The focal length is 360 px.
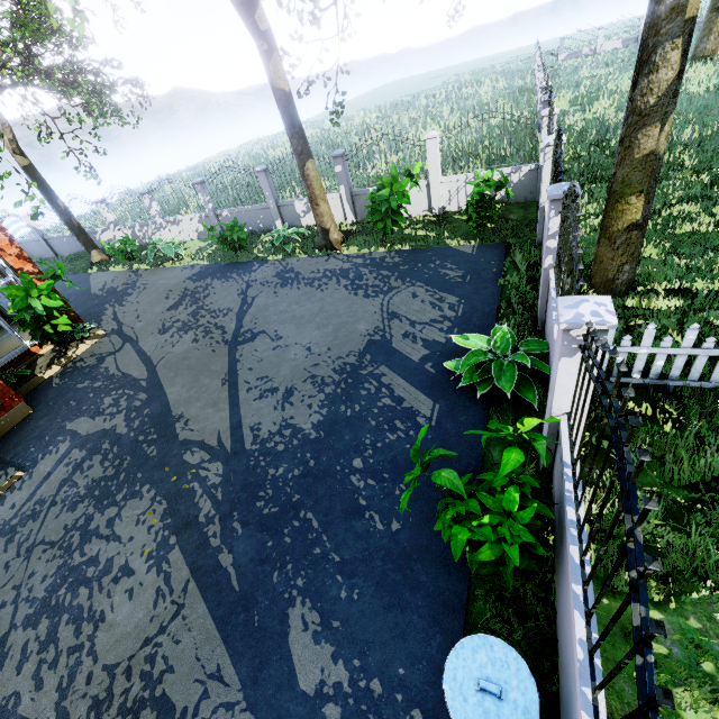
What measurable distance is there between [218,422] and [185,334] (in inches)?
170

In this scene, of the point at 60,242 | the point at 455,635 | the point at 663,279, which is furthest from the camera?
the point at 60,242

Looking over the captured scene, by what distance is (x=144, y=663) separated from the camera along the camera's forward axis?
4129 mm

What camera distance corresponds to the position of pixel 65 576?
5195mm

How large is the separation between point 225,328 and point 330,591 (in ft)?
24.6

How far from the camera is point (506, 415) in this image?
5.68 m

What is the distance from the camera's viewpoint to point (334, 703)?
3.50 metres

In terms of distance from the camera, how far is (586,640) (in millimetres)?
2449

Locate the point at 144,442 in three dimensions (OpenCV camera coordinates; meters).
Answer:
(-4.22, 1.62, 7.06)

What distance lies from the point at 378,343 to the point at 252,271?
7055 millimetres

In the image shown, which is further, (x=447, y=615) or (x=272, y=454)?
(x=272, y=454)

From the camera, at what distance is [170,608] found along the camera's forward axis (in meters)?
4.53

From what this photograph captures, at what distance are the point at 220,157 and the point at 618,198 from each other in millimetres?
41853

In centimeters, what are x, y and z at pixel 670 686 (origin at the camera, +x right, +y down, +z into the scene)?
(267, 282, 310)

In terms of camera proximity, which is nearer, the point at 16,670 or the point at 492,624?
the point at 492,624

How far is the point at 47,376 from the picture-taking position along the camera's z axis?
10.0 meters

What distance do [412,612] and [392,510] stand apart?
3.90ft

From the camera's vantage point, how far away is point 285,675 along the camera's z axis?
12.3 feet

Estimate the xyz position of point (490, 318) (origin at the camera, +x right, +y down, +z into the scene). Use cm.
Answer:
(277, -87, 760)

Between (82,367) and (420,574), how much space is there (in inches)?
414

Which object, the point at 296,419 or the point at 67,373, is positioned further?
the point at 67,373

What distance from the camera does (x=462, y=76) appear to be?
1946 inches

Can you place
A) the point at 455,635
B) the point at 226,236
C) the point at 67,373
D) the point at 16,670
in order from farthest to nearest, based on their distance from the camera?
1. the point at 226,236
2. the point at 67,373
3. the point at 16,670
4. the point at 455,635
